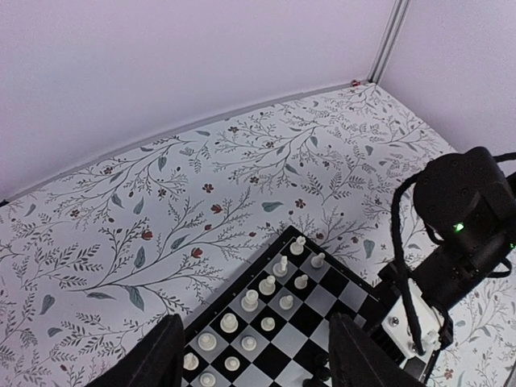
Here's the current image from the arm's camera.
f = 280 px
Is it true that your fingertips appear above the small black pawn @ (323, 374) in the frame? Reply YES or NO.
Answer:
YES.
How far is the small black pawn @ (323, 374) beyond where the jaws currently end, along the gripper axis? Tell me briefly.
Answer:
About 7.7cm, forward only.
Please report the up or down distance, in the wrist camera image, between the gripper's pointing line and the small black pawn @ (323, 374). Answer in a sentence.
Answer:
Nudge it 20.5cm down.
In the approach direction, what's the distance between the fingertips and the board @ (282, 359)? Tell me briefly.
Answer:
Around 9.4cm to go.
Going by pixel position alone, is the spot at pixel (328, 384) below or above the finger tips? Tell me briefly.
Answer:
In the photo, the spot at pixel (328, 384) is below the finger tips.
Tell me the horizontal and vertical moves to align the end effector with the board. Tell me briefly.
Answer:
2.9cm to the right and 19.2cm down.
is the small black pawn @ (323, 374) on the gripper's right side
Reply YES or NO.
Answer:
YES
